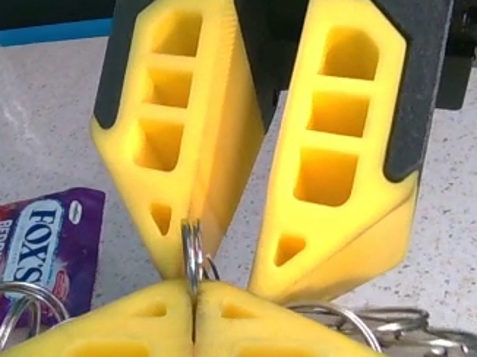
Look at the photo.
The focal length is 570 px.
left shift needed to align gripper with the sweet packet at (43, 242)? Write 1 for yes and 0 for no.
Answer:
1
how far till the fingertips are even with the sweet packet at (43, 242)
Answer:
25.5 centimetres
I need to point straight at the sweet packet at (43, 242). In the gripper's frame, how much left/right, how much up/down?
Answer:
11.1 centimetres left / 20.4 centimetres down
